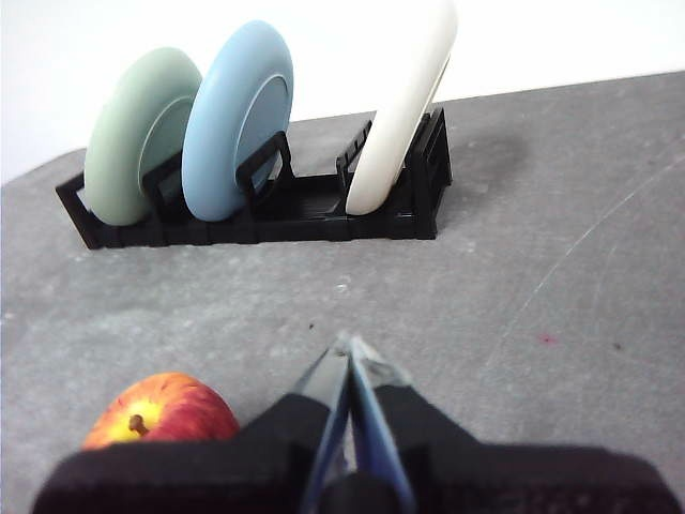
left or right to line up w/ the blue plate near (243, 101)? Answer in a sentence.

I'm going with left.

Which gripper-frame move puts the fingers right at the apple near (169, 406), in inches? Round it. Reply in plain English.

Looks like 3 in to the left, 3 in down and 3 in forward.

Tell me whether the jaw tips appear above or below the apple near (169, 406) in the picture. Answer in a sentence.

The jaw tips appear above the apple near (169, 406) in the picture.

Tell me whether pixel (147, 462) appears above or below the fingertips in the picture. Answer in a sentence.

Pixel (147, 462) appears below the fingertips in the picture.

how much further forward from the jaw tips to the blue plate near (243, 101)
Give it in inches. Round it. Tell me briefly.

Something like 12 in.

